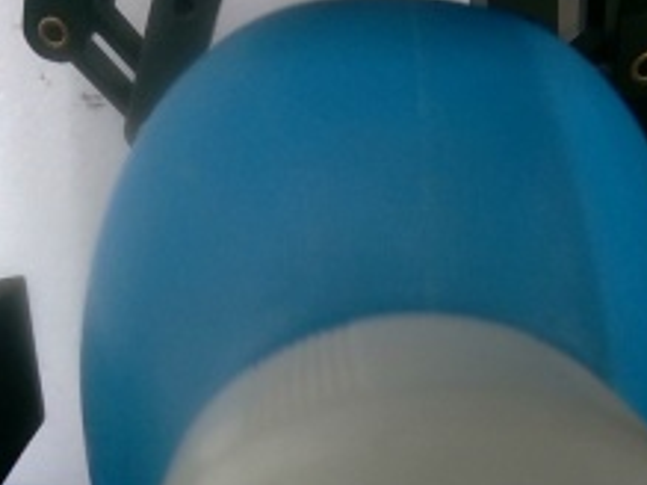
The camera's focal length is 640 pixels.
In this photo, does the spot at pixel (x=66, y=173) lie less than 0.2 m from the point the shot was taken from? -> no
Guess how far the spot at pixel (x=4, y=1) is from the lens. In metres, please. A rough figure will do. -> 0.24
Estimate depth: the spot at pixel (x=512, y=110). In metres, please. A rough figure will do. -> 0.08
Estimate the real-world distance between the spot at pixel (x=4, y=1) and the spot at pixel (x=69, y=220). In metres, please. A rough figure will do. -> 0.09
I'd like the distance from the camera to the spot at pixel (x=63, y=309). In metres, please. A rough figure will do. -> 0.27
How far from the spot at pixel (x=69, y=291) is the spot at pixel (x=63, y=309)? In metres, please. A rough figure will do. -> 0.01
How much deeper does the spot at pixel (x=69, y=291) sit in the image than the spot at pixel (x=237, y=338)? In metres, please. A rough figure will do. -> 0.19
distance from camera to the spot at pixel (x=69, y=220)? In metres, please. A rough figure will do. -> 0.26
